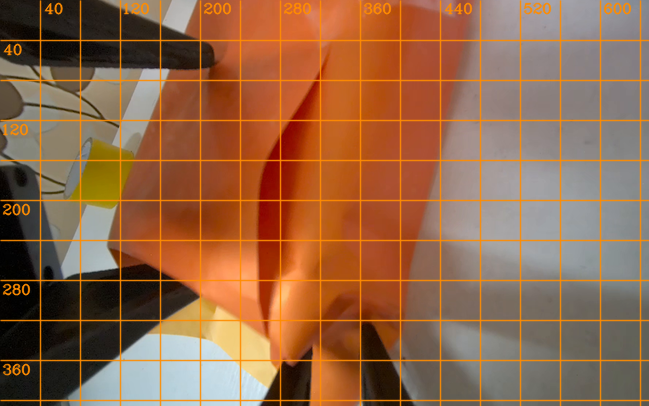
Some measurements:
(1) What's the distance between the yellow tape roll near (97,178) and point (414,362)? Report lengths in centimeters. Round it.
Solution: 44
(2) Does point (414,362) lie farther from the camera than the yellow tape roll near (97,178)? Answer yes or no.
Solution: no
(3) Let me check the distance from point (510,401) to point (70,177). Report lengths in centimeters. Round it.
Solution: 54
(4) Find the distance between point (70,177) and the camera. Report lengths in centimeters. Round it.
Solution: 38
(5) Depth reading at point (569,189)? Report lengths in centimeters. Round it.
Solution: 8
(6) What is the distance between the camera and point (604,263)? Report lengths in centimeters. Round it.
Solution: 8
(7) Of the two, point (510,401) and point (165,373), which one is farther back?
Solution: point (165,373)
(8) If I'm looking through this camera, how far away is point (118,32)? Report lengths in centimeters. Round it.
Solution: 8
